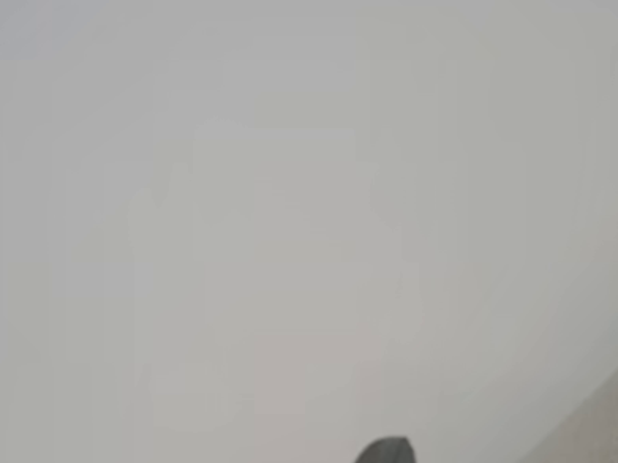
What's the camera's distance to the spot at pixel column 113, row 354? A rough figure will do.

70 centimeters

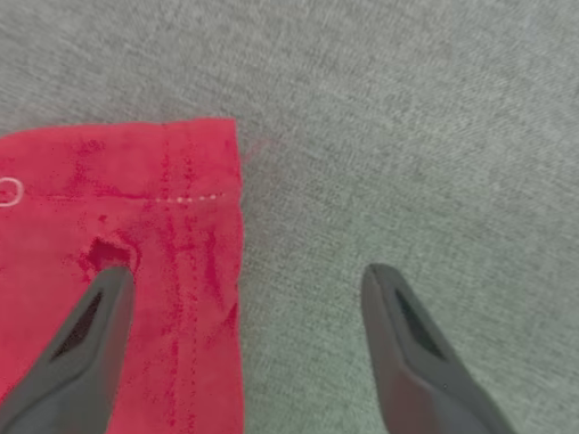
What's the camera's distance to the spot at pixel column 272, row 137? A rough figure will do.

15 centimeters

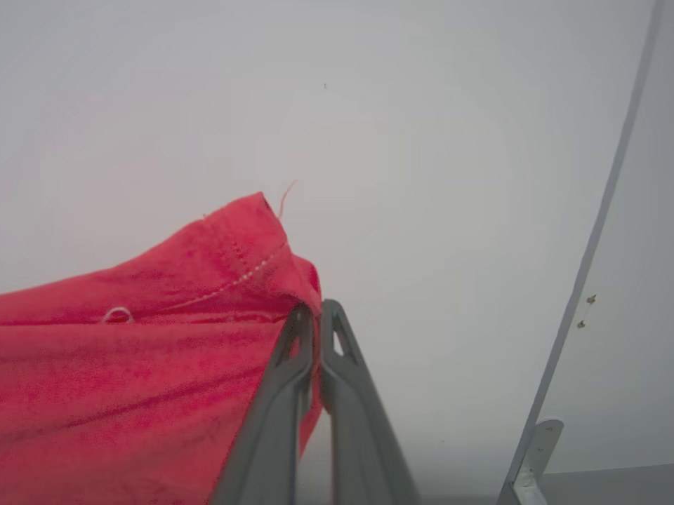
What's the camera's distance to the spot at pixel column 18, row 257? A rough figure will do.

29 centimeters

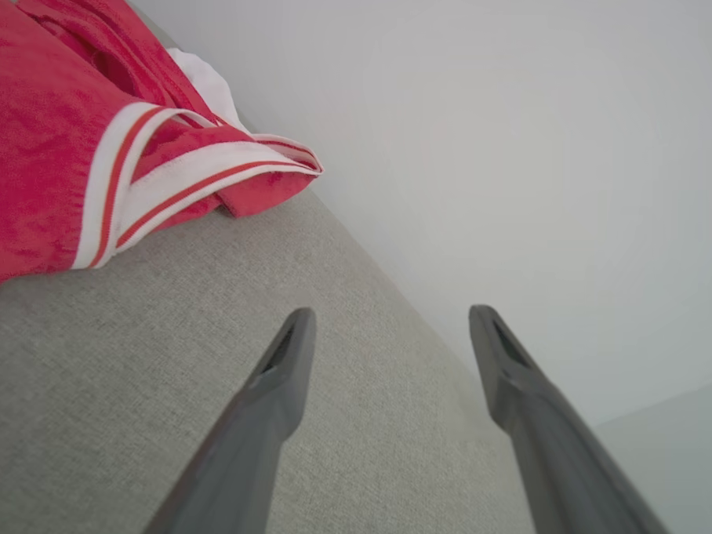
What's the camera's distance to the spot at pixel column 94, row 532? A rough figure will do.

15 centimeters

